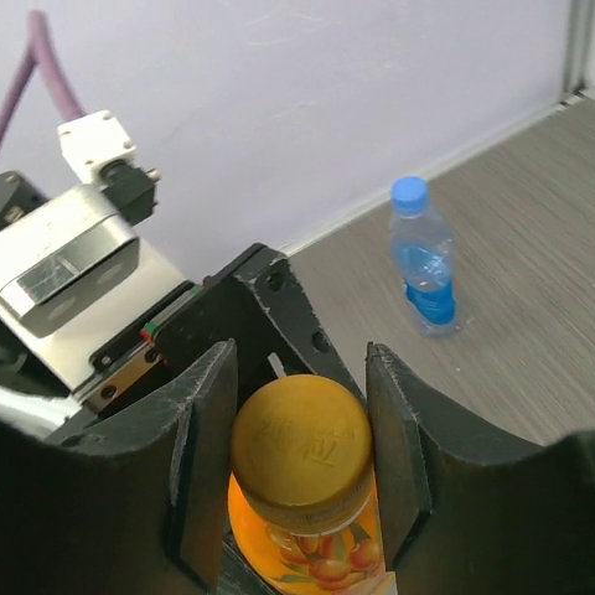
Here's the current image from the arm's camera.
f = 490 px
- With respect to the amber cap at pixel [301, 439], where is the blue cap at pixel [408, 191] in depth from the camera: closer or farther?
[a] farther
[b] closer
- [a] farther
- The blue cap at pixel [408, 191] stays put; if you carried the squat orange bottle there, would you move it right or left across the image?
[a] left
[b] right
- [b] right
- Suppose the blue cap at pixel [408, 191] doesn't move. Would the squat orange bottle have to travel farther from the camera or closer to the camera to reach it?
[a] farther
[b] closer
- [a] farther
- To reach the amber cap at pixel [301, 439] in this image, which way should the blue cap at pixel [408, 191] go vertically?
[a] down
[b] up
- [a] down
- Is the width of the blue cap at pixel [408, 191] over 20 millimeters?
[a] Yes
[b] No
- [a] Yes
